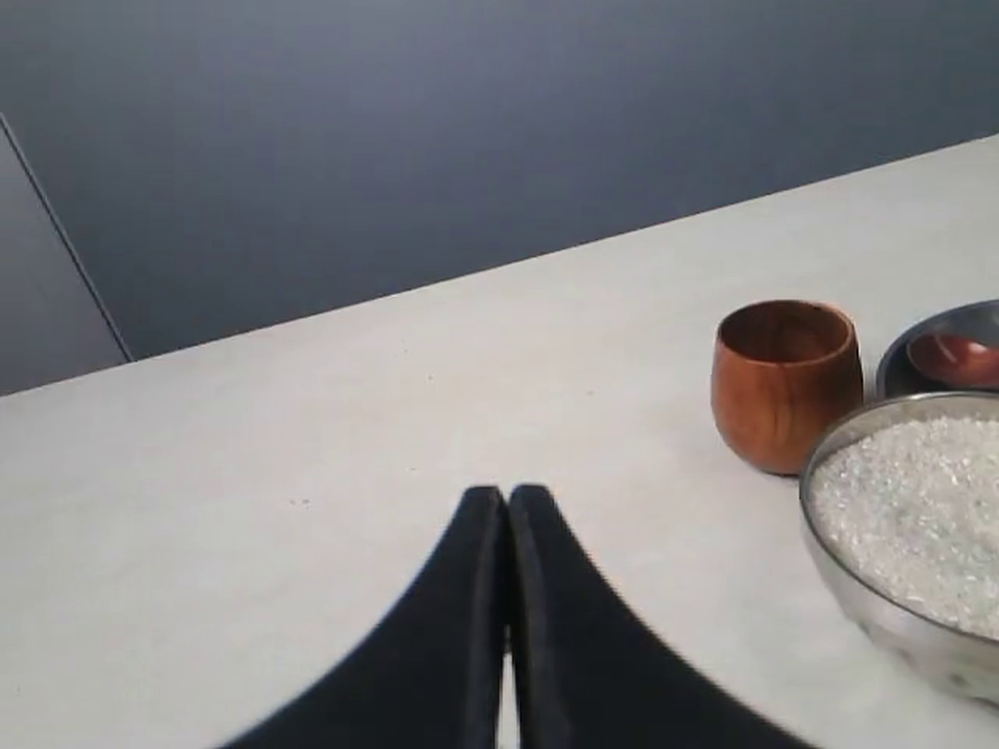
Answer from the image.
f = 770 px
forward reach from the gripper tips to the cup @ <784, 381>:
24.0 centimetres.
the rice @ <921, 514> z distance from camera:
30.9 centimetres.
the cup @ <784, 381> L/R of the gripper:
Right.
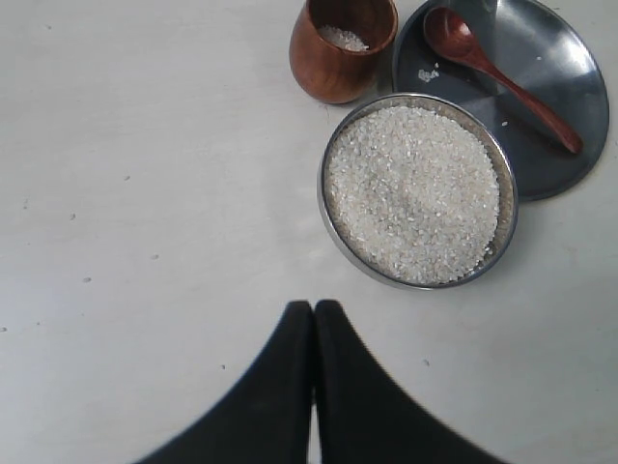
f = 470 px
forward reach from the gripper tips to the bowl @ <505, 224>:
19.9 centimetres.
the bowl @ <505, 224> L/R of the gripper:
Right.
